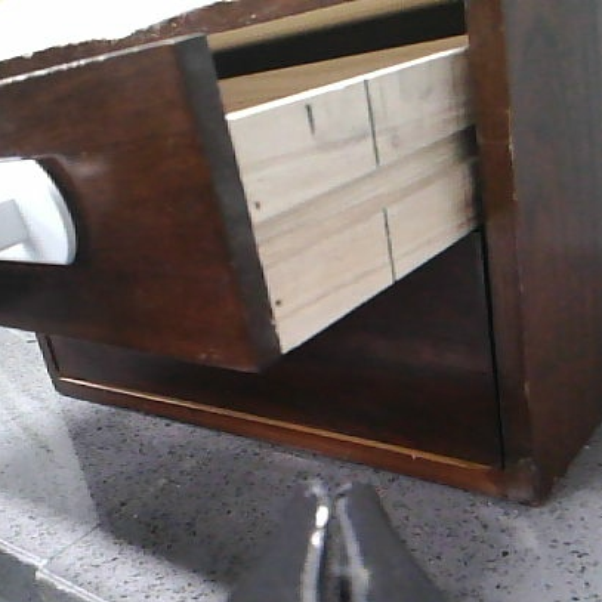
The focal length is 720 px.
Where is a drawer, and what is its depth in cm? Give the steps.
Position in the image: (244, 207)
Edges: (166, 353), (168, 41)
Apparent span = √((168 - 166)² + (353 - 41)²) = 312 px
Real span ≈ 8.1 cm
Distance = focal length × real span / apparent span = 720 × 8.1 / 312 = 18.7 cm
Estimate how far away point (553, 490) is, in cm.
30.4
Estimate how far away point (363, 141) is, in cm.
20.7
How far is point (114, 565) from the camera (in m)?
0.310
